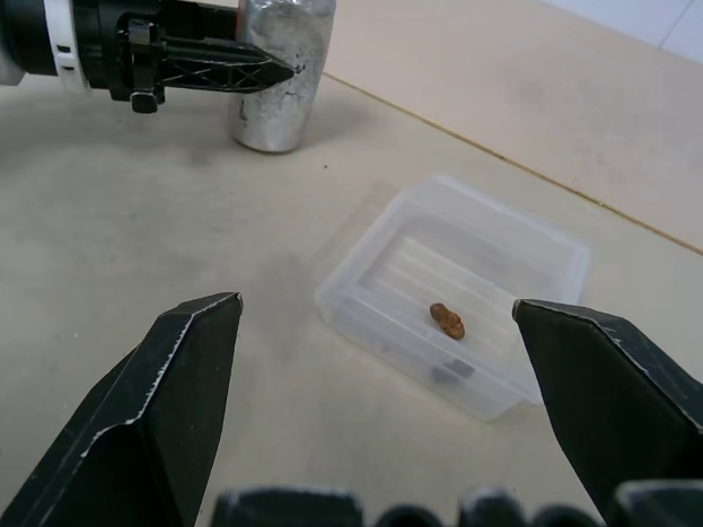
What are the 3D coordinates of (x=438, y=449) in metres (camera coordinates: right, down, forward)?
(0.038, 0.082, 0.195)

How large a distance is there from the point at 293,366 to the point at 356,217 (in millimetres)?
108

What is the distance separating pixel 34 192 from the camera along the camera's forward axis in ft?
0.76

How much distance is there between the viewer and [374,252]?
242 millimetres

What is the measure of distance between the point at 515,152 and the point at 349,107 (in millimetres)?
136

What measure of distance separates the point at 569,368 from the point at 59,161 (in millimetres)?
277

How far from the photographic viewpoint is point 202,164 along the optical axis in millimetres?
275

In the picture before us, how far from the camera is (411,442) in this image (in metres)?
0.19

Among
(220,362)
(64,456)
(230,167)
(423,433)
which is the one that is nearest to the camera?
(64,456)

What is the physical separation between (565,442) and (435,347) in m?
0.12

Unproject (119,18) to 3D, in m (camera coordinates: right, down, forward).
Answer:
(-0.113, -0.119, 0.212)

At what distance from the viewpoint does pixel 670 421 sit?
6.1 centimetres

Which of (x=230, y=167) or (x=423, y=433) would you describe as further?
(x=230, y=167)

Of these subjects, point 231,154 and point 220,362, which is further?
point 231,154

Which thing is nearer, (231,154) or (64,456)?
(64,456)

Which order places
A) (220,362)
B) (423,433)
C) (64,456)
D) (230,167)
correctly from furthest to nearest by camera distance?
(230,167) > (423,433) > (220,362) > (64,456)

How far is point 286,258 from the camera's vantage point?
0.796 ft

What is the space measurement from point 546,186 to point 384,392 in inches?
8.49

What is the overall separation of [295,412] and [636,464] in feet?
0.48

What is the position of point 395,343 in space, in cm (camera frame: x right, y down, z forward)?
(2.1, 3.8, 21.1)

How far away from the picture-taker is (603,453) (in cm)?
7.4

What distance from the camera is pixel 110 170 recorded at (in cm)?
25.4

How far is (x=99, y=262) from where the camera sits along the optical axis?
0.21 m
